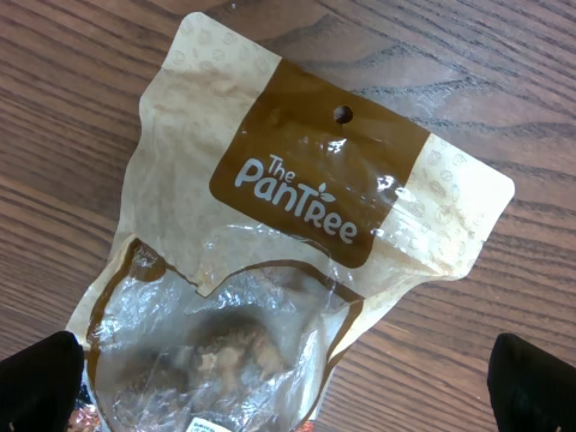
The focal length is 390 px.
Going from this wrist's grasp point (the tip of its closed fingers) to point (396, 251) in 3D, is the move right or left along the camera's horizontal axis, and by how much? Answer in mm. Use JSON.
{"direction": "right", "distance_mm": 47}

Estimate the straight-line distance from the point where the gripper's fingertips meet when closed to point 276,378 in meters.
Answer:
0.096

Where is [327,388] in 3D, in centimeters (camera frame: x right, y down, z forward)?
(2.1, 9.3, 21.1)

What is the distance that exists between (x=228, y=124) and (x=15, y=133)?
0.346ft

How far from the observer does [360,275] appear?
159mm

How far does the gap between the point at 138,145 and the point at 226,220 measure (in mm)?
54

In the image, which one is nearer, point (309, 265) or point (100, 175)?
point (309, 265)

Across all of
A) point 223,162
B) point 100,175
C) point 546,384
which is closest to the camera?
point 546,384

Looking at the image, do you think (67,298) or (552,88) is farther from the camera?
(67,298)

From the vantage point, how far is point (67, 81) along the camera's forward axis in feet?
0.558

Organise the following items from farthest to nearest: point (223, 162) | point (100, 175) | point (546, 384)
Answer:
point (100, 175) > point (223, 162) > point (546, 384)

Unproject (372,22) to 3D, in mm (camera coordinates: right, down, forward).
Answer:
(35, -80, 160)

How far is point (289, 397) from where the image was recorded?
0.604ft

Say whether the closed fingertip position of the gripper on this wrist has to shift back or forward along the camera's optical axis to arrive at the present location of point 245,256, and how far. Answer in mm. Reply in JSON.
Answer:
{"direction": "forward", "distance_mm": 69}

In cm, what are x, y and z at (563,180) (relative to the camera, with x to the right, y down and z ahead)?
(12.4, -1.6, 17.6)

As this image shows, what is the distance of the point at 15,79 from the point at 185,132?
8.7cm

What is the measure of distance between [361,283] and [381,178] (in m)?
0.044

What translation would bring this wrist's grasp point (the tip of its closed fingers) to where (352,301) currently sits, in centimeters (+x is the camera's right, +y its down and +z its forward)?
(3.0, 0.3, 7.3)

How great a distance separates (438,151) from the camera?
0.160 m

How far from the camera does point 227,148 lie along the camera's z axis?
155 mm

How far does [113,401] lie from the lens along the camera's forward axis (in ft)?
0.603

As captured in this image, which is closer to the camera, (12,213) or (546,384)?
(546,384)

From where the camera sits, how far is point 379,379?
0.684 feet

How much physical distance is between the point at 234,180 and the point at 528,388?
11.4 cm

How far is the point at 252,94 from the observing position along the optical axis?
15.9cm

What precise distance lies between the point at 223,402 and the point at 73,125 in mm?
145

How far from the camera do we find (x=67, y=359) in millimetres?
82
